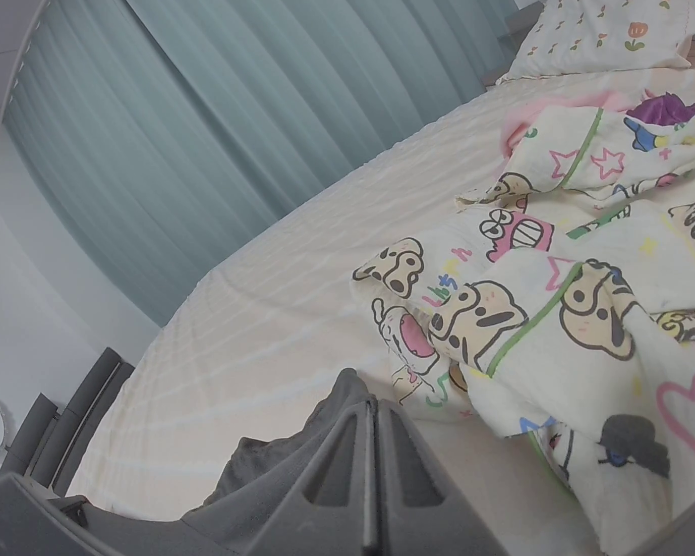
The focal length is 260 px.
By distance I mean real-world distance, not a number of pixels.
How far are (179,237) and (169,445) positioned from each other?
1.587 metres

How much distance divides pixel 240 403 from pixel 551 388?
11.95 inches

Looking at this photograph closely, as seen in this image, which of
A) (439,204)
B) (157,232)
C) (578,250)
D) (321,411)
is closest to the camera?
(578,250)

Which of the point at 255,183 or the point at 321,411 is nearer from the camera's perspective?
the point at 321,411

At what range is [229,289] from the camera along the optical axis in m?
0.710

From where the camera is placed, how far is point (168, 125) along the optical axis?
113.7cm

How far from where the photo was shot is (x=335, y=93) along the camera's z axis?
1.051 meters

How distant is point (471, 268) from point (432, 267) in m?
0.021

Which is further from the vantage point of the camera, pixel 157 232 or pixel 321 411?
pixel 157 232

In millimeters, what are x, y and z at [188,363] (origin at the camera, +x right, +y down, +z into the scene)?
(-331, 176, 487)

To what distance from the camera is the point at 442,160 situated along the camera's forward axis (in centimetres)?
46.2

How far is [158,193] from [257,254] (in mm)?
1118

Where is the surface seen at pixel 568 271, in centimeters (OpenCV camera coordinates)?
(9.2, -0.2, 8.8)

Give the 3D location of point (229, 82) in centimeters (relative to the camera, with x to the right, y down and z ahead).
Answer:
(-59.0, -93.2, 102.6)

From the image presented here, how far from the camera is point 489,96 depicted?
67.4 cm

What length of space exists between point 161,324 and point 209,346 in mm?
2136

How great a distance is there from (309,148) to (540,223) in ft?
4.196

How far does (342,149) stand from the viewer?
1.200 m

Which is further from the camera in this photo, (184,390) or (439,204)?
(184,390)

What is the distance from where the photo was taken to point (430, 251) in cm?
14.4

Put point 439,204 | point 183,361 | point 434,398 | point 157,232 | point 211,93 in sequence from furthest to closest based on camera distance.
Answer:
point 157,232
point 211,93
point 183,361
point 439,204
point 434,398

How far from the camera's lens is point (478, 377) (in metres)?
0.106

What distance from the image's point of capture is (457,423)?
132mm
